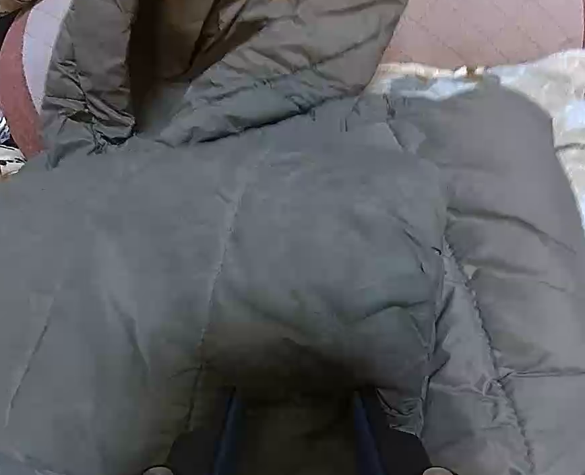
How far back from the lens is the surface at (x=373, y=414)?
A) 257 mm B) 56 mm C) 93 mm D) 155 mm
C) 93 mm
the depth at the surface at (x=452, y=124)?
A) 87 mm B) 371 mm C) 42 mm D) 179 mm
D) 179 mm
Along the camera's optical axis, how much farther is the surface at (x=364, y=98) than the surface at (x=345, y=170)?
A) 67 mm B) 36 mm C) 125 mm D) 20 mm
C) 125 mm
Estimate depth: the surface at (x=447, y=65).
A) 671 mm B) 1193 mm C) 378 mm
C) 378 mm
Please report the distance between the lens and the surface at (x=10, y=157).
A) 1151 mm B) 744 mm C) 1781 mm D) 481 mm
D) 481 mm
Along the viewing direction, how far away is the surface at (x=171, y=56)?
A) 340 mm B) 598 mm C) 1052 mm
A) 340 mm
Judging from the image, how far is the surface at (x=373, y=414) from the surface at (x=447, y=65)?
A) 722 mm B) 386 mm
B) 386 mm
